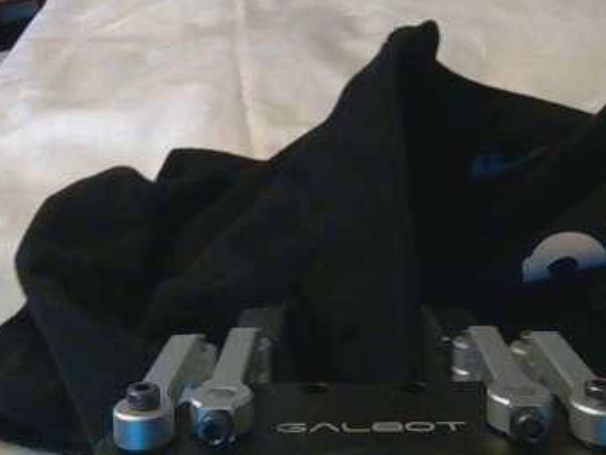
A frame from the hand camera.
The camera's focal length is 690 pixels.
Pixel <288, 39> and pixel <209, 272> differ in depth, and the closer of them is pixel <209, 272>.
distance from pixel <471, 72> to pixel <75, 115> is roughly 30 cm
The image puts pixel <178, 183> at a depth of 32 cm.
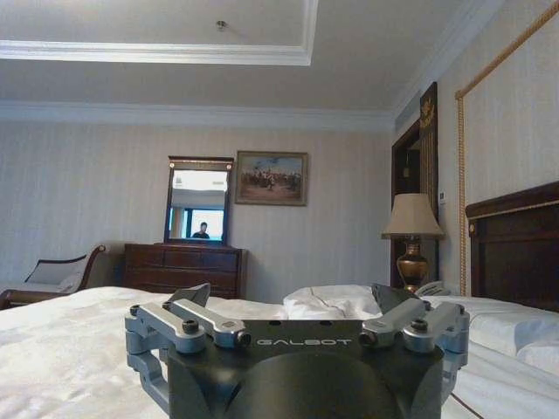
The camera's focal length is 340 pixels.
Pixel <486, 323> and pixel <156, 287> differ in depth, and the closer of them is pixel <486, 323>.
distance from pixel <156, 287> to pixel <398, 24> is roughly 298 cm
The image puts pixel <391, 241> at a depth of 355 cm.
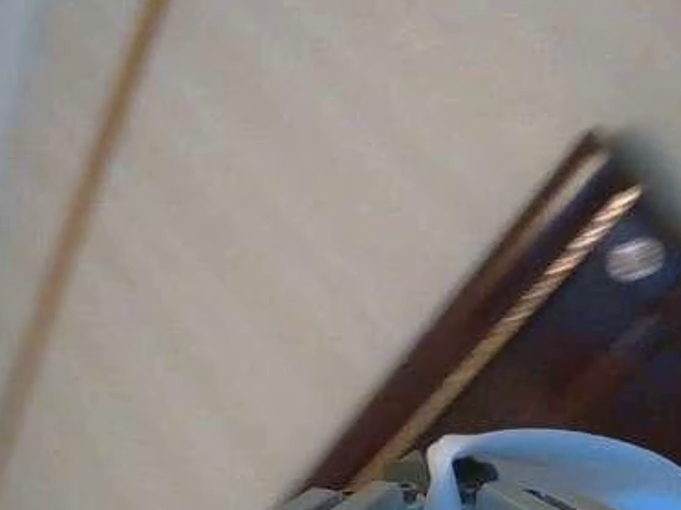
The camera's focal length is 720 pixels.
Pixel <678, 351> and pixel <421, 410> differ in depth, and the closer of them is pixel <678, 351>.
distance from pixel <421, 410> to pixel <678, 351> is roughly 42 cm
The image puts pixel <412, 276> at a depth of 124 cm.
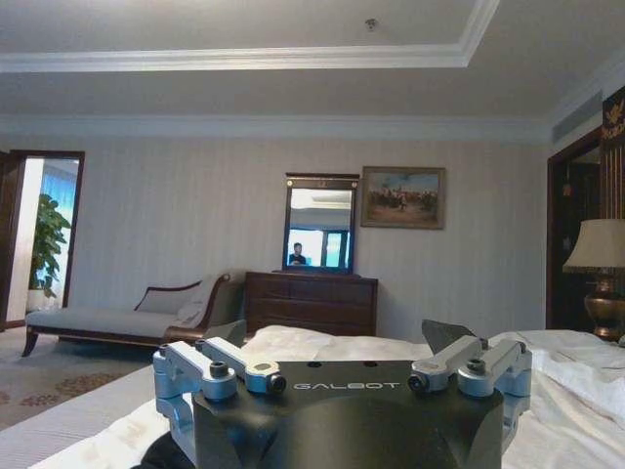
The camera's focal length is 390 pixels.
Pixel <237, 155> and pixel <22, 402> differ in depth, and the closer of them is pixel <22, 402>.
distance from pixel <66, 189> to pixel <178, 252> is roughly 154 cm
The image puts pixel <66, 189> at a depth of 424 cm.
